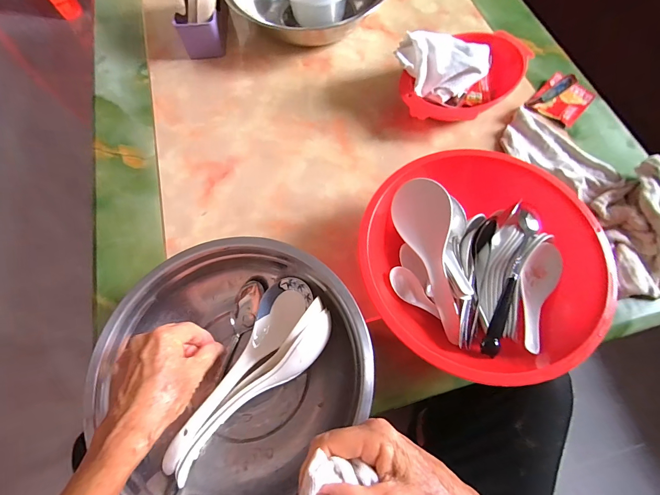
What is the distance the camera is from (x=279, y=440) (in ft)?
1.117

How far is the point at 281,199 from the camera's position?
455 mm

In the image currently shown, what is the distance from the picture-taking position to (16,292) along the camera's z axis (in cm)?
102.4

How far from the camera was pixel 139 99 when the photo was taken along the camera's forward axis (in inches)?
21.03

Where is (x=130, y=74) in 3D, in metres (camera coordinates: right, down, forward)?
(-0.339, -0.294, 0.557)

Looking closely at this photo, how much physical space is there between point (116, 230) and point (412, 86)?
0.454m

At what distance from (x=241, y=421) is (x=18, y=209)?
1228mm

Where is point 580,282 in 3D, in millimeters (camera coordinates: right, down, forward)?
(264, 37, 345)

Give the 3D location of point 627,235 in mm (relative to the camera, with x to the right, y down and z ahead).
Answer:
(367, -15, 405)

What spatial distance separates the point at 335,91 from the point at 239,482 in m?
0.533

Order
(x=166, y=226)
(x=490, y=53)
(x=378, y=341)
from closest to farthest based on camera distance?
(x=378, y=341), (x=166, y=226), (x=490, y=53)

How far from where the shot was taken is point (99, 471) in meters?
0.231

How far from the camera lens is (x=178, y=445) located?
0.307m

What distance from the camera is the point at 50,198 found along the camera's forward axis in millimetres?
1121

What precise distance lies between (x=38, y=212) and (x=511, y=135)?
4.556 feet

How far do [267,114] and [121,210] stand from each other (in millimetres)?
254

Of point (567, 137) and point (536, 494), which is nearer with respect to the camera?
point (536, 494)

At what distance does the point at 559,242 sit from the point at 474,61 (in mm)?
285

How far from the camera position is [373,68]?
1.779ft

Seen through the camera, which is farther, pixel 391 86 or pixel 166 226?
pixel 391 86

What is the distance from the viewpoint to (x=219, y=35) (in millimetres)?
536

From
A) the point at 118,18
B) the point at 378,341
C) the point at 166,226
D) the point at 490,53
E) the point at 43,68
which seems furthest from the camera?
the point at 43,68

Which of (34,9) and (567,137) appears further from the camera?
(34,9)
